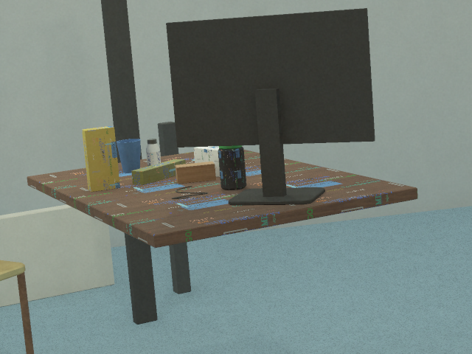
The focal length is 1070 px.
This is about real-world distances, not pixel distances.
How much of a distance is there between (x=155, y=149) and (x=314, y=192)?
76.9 centimetres

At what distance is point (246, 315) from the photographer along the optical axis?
14.902 ft

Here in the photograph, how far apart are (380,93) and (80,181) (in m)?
3.21

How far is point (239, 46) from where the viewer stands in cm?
266.6

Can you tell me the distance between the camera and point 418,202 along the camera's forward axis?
6.25m

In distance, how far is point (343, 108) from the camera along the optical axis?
2611 mm

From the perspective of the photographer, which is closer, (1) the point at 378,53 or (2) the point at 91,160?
(2) the point at 91,160

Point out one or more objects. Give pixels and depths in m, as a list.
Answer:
- box (101, 158): 3.016 m
- block (195, 172): 3.035 m

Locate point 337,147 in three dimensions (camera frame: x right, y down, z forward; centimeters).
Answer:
(58.1, -17.1, 611.5)

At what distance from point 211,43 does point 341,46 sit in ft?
1.10

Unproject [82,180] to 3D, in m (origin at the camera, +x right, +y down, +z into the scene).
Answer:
(-0.466, 0.010, 3.233)

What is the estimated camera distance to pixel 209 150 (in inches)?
122.37

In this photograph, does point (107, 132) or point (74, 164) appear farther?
point (74, 164)

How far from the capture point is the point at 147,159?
130.89 inches

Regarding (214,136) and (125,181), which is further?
(125,181)

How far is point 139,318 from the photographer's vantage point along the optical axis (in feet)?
14.87

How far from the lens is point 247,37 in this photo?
2655 mm

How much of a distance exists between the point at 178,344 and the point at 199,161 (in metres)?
1.30
